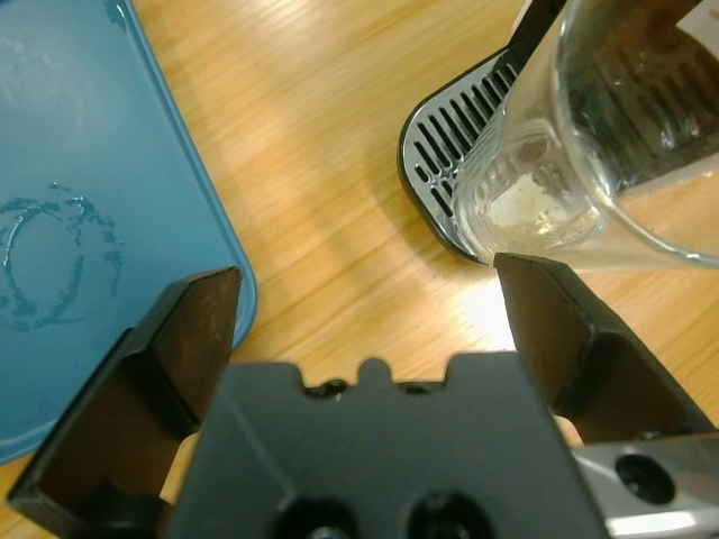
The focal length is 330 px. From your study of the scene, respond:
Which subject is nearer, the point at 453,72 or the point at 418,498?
the point at 418,498

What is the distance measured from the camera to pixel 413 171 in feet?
0.479

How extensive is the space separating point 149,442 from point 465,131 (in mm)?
159

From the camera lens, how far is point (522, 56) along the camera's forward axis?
0.145 metres

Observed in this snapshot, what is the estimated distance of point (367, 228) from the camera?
0.168 metres

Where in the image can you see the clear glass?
[584,157]

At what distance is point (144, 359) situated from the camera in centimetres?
6.9

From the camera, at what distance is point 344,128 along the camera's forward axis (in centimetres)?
17.0

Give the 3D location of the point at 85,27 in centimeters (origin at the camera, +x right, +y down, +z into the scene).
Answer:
(-14.3, -13.4, 16.2)

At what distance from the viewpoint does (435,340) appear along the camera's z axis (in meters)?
0.168

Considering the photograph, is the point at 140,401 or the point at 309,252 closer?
the point at 140,401

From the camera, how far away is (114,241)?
0.519 feet

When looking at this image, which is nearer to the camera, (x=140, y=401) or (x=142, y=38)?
(x=140, y=401)

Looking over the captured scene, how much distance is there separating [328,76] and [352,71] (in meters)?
0.013

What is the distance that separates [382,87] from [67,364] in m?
0.204

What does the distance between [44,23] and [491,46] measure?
23.5 cm

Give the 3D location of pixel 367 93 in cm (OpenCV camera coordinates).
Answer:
(0.0, -10.2, 17.2)

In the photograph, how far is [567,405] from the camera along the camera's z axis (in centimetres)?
8.1
